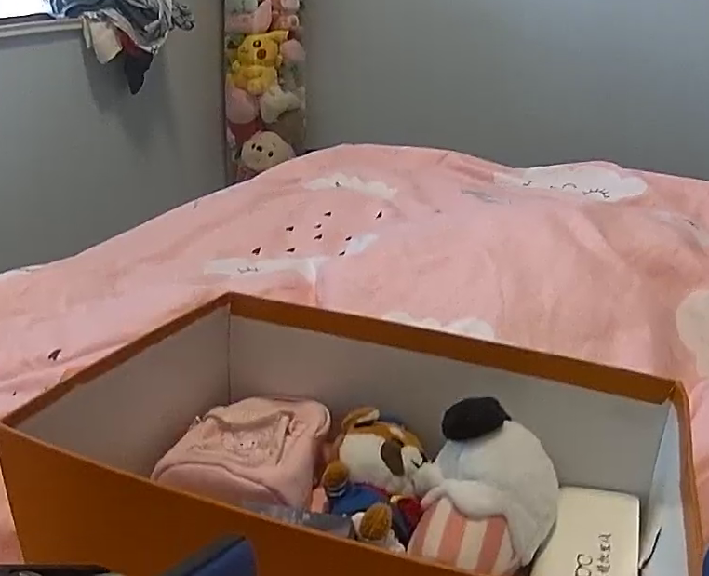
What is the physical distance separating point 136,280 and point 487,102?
1.50 meters

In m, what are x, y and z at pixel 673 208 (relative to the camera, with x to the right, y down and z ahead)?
(0.476, -0.130, 0.979)

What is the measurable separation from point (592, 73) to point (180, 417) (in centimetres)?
175.2

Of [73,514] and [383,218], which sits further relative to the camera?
[383,218]

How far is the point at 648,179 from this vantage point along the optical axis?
107.8cm

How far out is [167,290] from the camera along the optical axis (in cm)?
63.7

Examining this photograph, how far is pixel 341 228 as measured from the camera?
94.1cm

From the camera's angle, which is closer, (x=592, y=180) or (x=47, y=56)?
(x=592, y=180)

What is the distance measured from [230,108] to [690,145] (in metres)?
1.41

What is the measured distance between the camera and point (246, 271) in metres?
0.80

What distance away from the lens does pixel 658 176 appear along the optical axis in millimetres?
1082

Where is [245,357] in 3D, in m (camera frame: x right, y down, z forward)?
(-0.075, 0.046, 0.469)

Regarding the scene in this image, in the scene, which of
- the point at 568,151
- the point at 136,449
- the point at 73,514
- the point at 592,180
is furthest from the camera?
the point at 568,151

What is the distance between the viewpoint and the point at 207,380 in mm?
456

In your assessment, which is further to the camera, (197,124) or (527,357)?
(197,124)

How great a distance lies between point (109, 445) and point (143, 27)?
160.9 centimetres

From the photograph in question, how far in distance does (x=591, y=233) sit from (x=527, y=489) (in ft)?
1.12

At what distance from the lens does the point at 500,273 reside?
0.58 meters

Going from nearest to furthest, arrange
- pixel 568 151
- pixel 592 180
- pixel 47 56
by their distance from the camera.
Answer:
pixel 592 180 → pixel 47 56 → pixel 568 151

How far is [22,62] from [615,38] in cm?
156.6

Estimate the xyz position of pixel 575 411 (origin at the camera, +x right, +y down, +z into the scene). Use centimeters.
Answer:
(13.0, 7.2, 39.4)

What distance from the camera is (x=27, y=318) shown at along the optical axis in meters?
0.65

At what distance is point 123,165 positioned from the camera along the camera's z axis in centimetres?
190.7
